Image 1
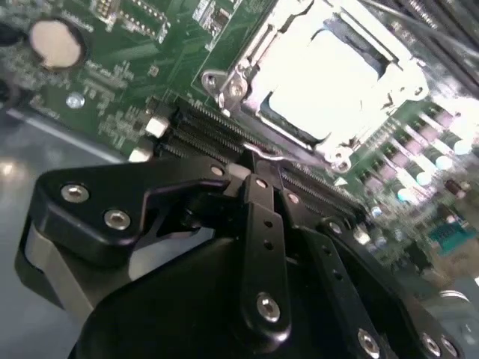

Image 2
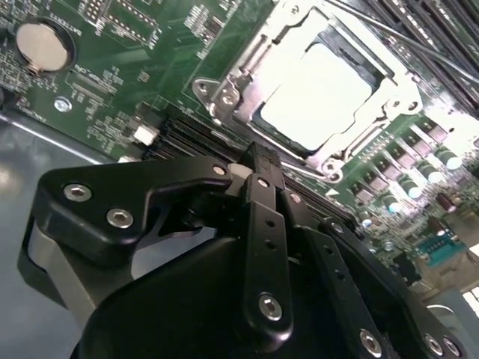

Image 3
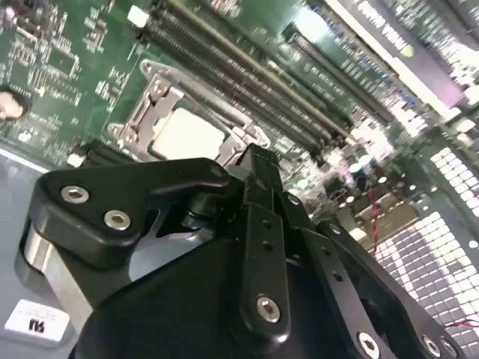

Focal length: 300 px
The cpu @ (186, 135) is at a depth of 0.211 m.
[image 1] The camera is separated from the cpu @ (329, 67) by 0.142 m.
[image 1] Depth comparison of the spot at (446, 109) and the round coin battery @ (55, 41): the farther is the spot at (446, 109).
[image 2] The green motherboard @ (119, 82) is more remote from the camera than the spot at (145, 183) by 0.054 m.
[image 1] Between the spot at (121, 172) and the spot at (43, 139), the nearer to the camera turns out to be the spot at (121, 172).
